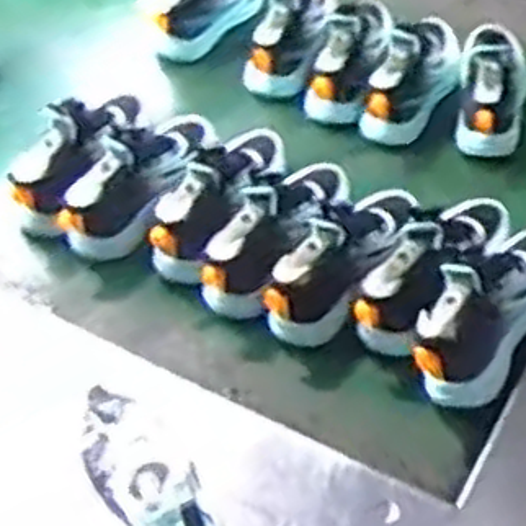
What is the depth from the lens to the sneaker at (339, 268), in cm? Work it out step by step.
Edges: (390, 189), (295, 346)
Actual size parallel to the image plane ~ 19.8 cm
Size in the image = sqrt((390 - 295)**2 + (346 - 189)**2) = 184 px
Focal length ~ 1030 px
Depth = focal length * actual size / size in the image = 1030 * 19.8 / 184 = 110.8 cm
